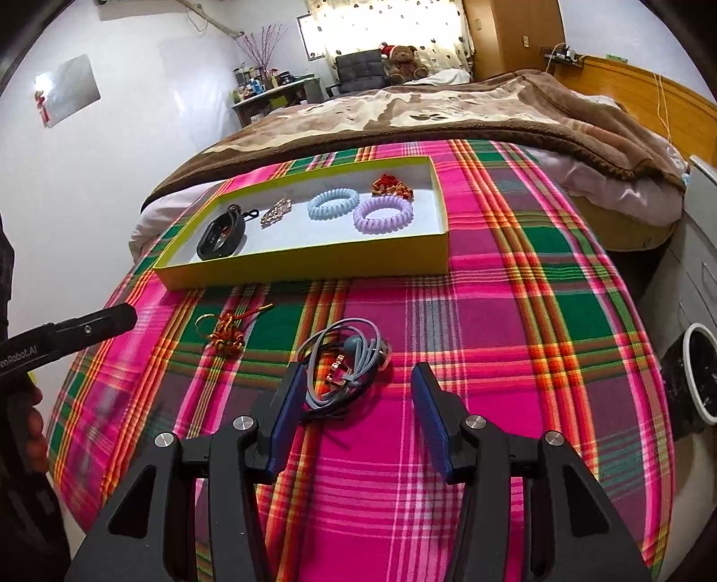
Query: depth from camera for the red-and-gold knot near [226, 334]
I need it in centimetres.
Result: 16.7 cm.
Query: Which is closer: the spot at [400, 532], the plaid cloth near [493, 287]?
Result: The spot at [400, 532].
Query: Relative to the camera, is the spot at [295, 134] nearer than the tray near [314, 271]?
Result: No.
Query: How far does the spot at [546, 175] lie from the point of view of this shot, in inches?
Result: 9.6 in.
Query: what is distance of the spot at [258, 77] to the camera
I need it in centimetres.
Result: 185.7 cm.
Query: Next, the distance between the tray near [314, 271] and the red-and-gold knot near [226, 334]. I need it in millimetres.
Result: 75 mm.
